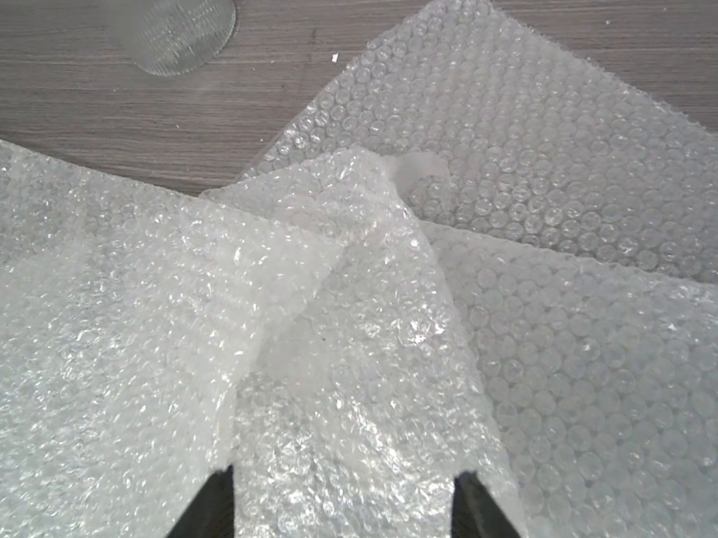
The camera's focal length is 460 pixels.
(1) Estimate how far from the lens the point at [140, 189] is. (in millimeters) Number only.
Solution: 283
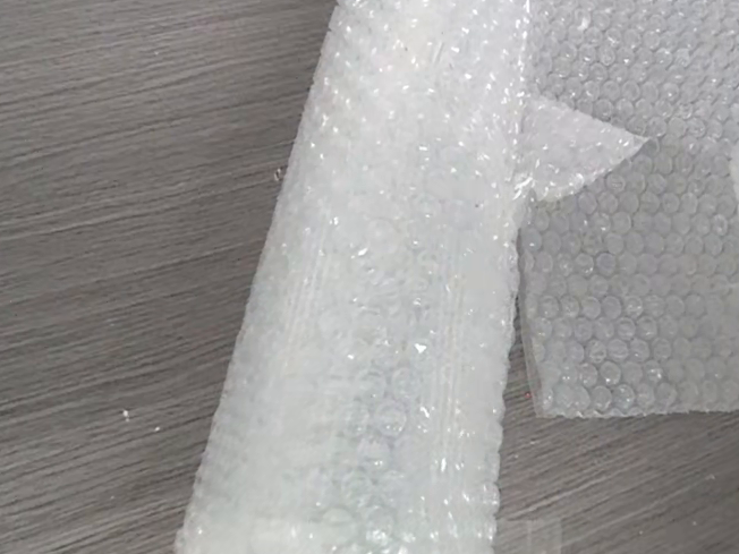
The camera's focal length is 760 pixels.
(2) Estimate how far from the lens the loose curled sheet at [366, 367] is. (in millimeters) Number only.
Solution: 215
